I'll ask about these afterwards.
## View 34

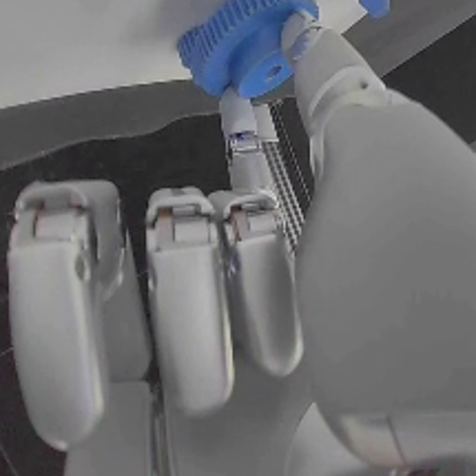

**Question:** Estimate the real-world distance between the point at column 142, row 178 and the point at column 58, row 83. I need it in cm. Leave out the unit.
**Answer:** 54.1

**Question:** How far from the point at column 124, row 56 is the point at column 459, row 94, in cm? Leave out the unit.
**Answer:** 90.3

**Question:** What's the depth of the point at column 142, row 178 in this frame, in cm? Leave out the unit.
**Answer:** 65.6

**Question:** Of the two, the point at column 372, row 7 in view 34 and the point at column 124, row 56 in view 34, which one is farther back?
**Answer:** point at column 372, row 7 in view 34

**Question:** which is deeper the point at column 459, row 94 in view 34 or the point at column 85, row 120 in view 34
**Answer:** point at column 459, row 94 in view 34

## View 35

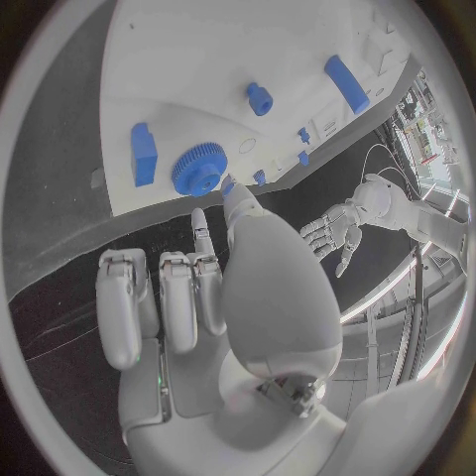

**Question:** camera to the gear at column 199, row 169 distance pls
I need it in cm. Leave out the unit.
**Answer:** 11.9

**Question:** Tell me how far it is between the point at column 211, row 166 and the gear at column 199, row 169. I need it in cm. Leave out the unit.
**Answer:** 1.3

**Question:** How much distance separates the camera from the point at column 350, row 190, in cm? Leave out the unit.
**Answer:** 73.5

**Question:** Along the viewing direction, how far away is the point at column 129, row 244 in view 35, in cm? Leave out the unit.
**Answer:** 51.6

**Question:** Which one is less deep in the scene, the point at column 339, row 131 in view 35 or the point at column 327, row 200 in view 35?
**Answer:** point at column 339, row 131 in view 35

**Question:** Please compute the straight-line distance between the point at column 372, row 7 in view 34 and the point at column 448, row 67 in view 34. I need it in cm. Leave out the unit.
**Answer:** 74.6

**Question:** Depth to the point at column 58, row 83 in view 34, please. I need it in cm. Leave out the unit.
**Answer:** 13.1

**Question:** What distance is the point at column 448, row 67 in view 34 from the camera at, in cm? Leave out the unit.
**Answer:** 64.9

